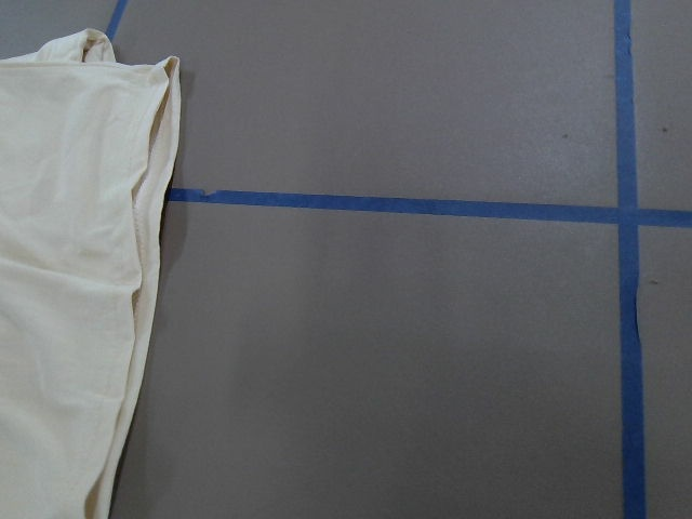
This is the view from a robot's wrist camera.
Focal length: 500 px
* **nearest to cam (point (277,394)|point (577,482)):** point (577,482)
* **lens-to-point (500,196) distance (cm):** 29.9
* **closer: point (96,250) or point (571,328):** point (571,328)
